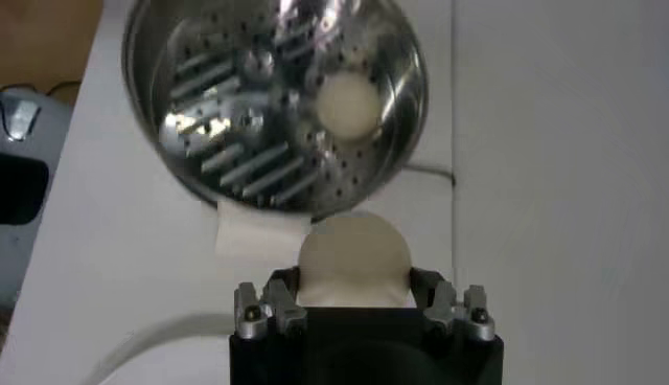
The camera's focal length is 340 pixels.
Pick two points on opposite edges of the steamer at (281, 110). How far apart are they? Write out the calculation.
Actual span: about 28.7 cm
Edge pixels: (135, 110), (428, 110)
Span in pixels = 428 - 135 = 293 px
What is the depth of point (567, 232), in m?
0.64
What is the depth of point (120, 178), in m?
0.48
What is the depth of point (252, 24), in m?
0.40
